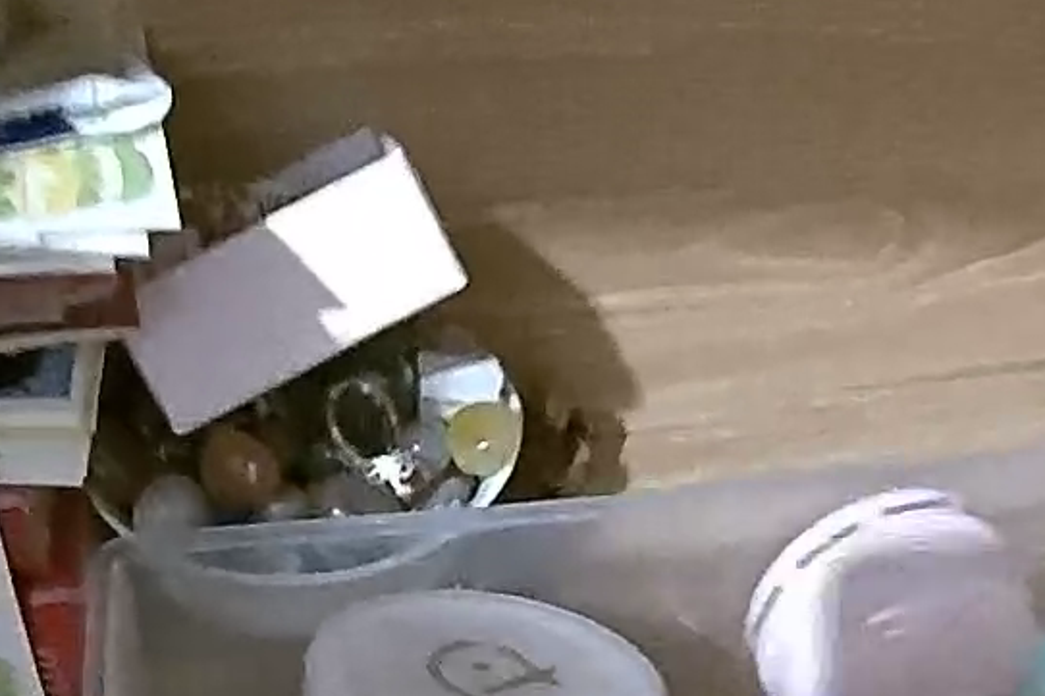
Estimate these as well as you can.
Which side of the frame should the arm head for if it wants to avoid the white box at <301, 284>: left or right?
right

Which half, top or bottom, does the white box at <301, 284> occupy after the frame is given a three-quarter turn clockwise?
bottom

